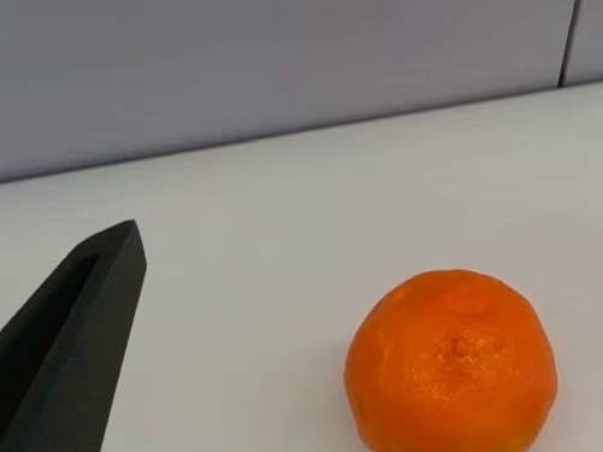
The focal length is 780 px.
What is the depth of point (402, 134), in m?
0.377
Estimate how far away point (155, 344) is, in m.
0.342
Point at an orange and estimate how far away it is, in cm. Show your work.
Pixel: (448, 367)
Edge pixels: (344, 375), (555, 375)
Size in the image = 555 - 344 = 211 px
Real size: about 7.2 cm
Distance = focal length * real size / size in the image = 780 * 7.2 / 211 = 26.6 cm
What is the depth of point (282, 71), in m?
0.339
